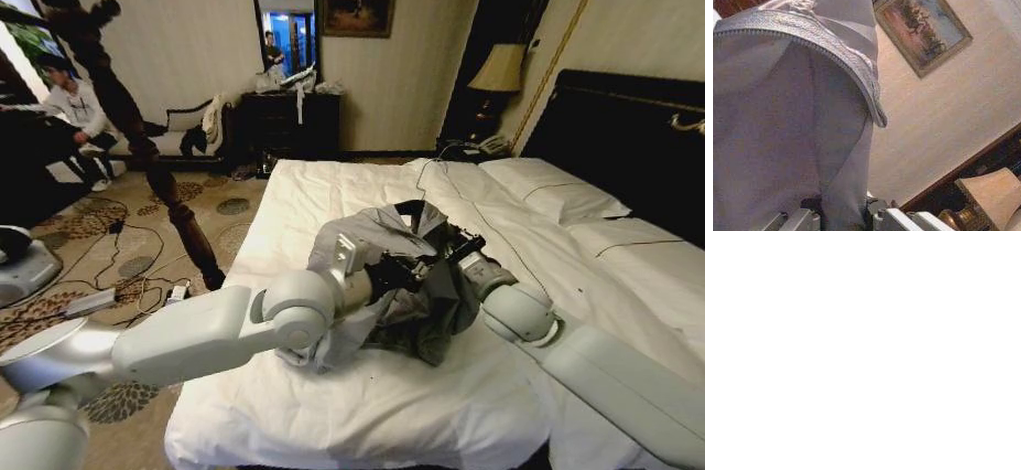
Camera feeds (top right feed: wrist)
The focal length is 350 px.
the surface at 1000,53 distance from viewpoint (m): 3.59
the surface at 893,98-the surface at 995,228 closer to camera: surface at 995,228
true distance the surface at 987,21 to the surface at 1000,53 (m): 0.33
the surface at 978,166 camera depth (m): 3.60
